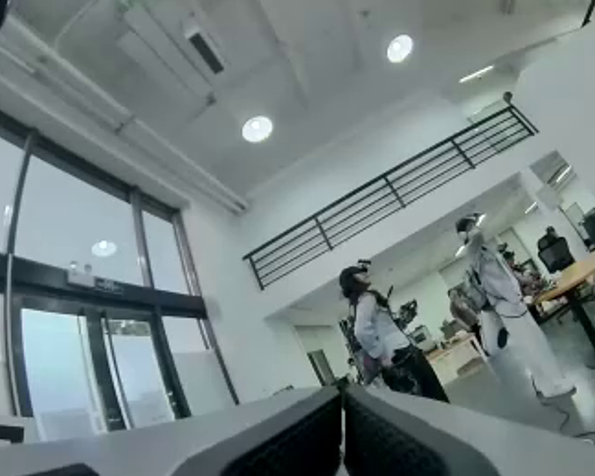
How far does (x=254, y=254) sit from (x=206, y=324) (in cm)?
176.9

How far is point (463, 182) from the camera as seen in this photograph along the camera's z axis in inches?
160.58

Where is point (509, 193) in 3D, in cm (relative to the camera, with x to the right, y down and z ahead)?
(399.6, -89.6, 434.1)

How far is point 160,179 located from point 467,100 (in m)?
6.272

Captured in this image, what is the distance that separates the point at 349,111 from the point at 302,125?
105.0 centimetres

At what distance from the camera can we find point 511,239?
573.6cm

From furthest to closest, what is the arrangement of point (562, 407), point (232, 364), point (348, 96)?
point (348, 96) → point (232, 364) → point (562, 407)

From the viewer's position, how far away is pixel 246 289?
484.1 cm

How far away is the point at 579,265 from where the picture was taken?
1510 millimetres

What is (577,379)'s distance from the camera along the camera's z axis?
4.295 feet

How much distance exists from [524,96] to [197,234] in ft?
20.057

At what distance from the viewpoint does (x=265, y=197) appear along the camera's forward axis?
220.39 inches

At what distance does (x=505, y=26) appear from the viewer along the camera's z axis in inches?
175.35

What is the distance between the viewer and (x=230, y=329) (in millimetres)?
3935

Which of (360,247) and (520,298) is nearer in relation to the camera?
(520,298)

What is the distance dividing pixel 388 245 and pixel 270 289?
2173 millimetres

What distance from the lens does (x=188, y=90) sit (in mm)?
3845

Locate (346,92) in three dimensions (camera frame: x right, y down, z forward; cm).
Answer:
(97.9, -315.8, 559.1)

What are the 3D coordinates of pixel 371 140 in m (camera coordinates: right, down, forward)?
(1.413, -1.921, 5.142)

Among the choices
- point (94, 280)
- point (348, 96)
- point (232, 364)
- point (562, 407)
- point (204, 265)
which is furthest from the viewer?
point (348, 96)

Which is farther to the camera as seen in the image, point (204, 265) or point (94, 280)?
point (204, 265)

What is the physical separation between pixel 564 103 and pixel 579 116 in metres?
0.322

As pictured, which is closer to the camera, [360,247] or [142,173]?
[142,173]
